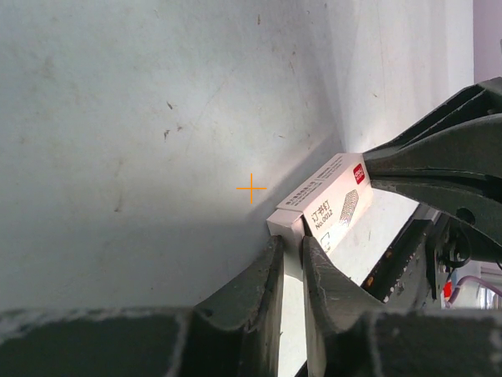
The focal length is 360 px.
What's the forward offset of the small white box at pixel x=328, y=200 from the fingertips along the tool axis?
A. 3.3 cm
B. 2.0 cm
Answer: B.
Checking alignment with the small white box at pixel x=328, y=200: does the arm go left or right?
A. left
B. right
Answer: B.
